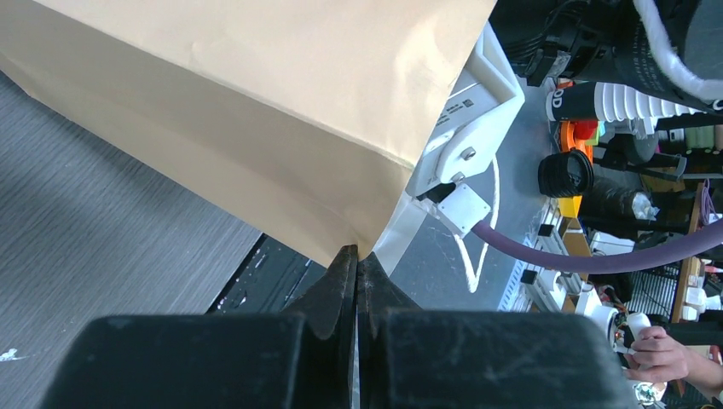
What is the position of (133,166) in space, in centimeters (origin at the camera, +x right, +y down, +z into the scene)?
(-18.0, -3.2, 28.9)

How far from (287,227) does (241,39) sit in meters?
0.076

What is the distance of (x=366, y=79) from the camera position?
0.112 meters

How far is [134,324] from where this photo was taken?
0.108 ft

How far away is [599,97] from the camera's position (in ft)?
2.245

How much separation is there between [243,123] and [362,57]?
0.046 meters

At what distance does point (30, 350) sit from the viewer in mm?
254

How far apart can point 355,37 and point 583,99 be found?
755 mm

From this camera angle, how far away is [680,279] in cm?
222.6

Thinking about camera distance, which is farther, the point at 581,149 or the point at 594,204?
the point at 594,204

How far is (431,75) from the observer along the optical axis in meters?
0.112

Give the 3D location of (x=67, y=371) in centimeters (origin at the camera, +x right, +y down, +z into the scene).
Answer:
(-2.5, 1.4, 3.1)

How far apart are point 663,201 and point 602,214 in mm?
580

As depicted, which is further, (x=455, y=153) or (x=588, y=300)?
(x=588, y=300)

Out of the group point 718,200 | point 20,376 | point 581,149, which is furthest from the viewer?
point 718,200

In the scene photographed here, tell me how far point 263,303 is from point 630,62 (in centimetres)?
34.1

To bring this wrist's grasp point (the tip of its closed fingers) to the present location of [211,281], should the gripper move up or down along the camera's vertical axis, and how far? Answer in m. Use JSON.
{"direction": "down", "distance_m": 0.050}

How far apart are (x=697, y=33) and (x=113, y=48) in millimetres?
198

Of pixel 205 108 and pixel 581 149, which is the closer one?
pixel 205 108

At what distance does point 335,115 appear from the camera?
10.9 centimetres

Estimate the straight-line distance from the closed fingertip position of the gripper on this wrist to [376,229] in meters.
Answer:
0.022

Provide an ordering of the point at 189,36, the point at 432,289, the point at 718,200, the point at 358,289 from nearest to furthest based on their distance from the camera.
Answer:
the point at 358,289
the point at 189,36
the point at 432,289
the point at 718,200

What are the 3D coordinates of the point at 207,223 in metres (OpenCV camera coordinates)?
(-0.138, 0.015, 0.329)

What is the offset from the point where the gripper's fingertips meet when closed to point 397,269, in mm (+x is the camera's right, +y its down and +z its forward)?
(51, 66, 345)

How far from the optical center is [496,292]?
669 millimetres

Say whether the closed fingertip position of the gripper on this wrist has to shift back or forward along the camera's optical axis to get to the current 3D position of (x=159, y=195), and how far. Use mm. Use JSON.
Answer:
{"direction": "forward", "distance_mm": 152}

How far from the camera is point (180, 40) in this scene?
0.123 m
